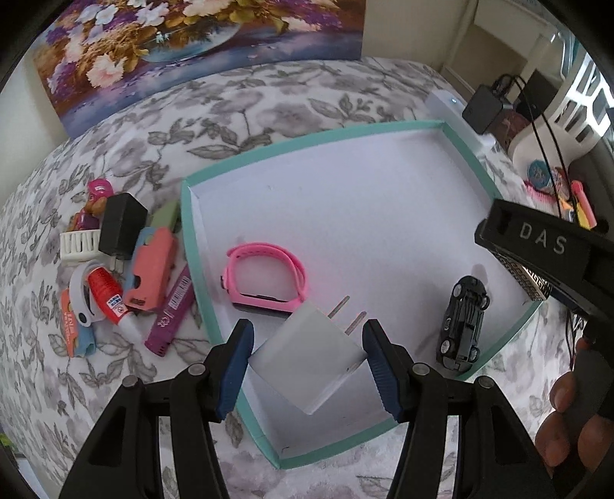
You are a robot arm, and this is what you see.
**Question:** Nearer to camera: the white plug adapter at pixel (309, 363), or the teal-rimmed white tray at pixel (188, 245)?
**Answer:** the white plug adapter

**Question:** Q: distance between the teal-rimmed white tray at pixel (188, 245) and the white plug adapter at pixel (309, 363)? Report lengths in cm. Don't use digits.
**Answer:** twelve centimetres

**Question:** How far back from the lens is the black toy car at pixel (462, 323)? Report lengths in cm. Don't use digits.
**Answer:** fourteen centimetres

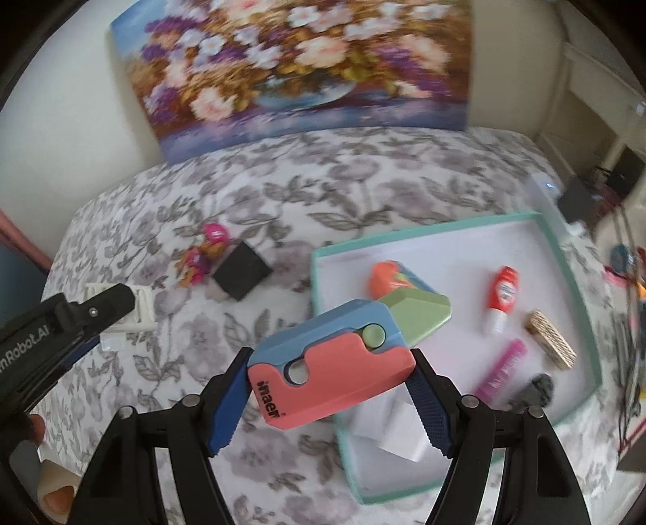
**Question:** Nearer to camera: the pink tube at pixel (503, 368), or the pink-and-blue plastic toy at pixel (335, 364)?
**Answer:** the pink-and-blue plastic toy

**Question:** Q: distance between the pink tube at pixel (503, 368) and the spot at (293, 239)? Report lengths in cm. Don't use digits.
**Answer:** twenty-six centimetres

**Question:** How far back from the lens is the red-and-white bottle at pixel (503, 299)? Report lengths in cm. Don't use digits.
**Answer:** twenty centimetres

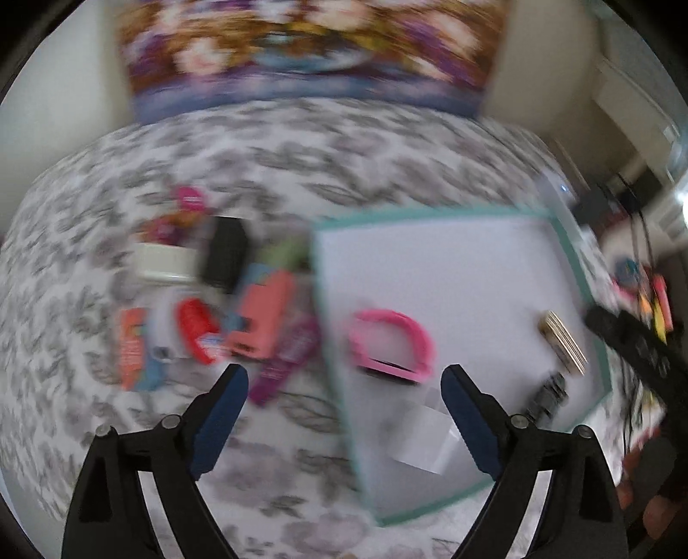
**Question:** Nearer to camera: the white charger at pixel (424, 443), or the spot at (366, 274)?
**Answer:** the white charger at pixel (424, 443)

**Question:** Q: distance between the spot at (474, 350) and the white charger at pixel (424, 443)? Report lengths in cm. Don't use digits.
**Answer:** nine centimetres

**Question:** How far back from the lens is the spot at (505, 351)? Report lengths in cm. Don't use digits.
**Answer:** twenty-one centimetres

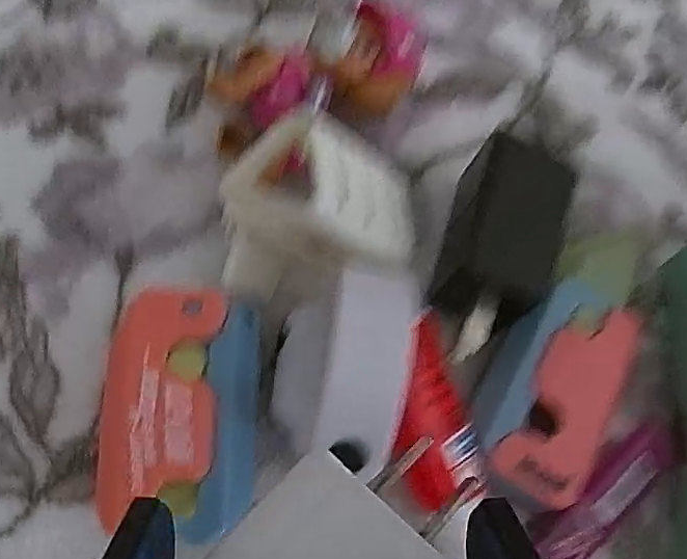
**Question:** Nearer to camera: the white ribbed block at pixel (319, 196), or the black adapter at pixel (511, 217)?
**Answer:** the white ribbed block

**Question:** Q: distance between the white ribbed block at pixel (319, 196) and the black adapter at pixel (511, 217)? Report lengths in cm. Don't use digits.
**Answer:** six centimetres

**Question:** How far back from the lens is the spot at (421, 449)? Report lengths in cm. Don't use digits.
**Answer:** sixteen centimetres

